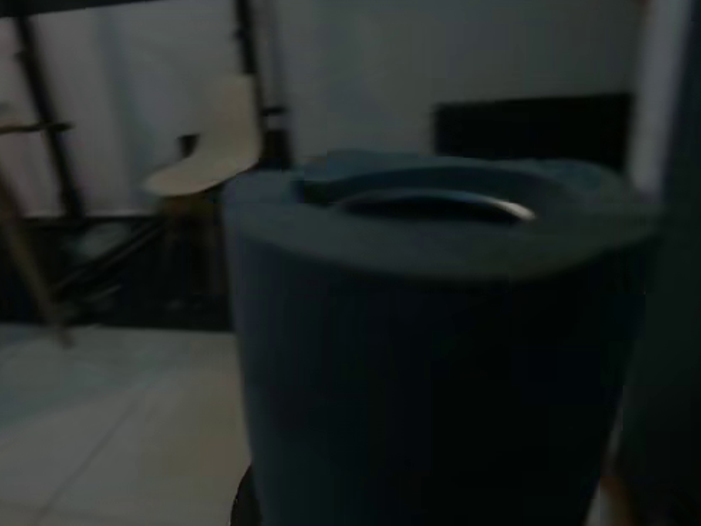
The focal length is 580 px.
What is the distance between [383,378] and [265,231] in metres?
0.023

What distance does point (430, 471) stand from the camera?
7.0cm

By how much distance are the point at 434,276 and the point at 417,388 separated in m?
0.014

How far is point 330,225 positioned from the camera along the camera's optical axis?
72 mm

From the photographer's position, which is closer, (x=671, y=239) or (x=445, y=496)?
(x=445, y=496)

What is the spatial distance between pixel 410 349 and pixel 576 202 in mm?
34

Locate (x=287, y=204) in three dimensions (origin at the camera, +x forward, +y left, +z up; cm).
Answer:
(8.0, 0.9, 0.8)

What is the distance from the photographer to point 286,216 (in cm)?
7.3

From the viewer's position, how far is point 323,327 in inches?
2.63

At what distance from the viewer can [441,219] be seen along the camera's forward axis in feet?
0.273

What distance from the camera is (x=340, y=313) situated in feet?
0.214

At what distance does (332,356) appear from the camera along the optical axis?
0.221 feet

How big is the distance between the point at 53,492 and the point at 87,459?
0.100 metres

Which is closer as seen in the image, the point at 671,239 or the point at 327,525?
the point at 327,525

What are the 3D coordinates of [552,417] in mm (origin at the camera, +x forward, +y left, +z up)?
(69, -24, -18)

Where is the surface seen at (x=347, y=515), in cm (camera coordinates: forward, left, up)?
(7.5, 0.0, -3.3)

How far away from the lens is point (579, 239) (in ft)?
0.223

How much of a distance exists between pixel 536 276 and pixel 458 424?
19 mm

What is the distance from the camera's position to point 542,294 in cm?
6.3

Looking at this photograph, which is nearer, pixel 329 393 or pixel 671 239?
pixel 329 393
